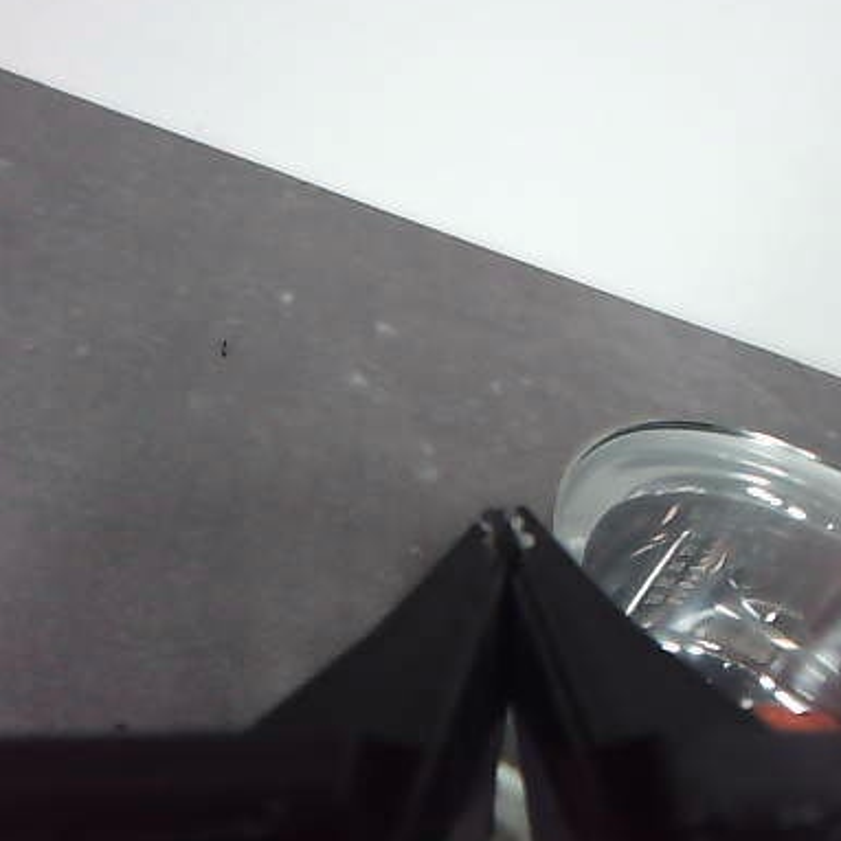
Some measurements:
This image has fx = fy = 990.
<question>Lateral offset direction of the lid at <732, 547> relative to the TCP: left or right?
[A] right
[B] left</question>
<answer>A</answer>
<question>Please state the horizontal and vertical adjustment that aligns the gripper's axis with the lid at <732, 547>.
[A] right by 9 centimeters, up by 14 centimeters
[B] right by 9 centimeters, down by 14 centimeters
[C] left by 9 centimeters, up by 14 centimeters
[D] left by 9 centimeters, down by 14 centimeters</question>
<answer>B</answer>
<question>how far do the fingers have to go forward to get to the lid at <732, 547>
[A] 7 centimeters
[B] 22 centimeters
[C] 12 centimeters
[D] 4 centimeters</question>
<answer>B</answer>
